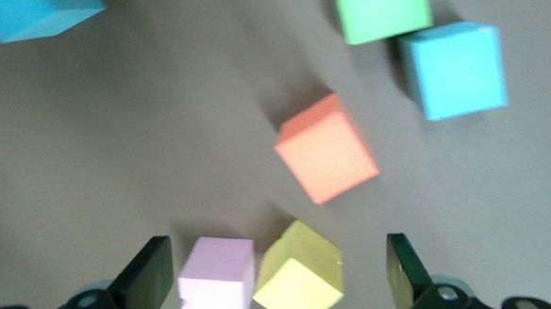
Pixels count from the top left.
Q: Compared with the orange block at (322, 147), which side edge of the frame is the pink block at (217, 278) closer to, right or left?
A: left
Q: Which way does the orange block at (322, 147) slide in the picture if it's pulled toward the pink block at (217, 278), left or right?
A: left
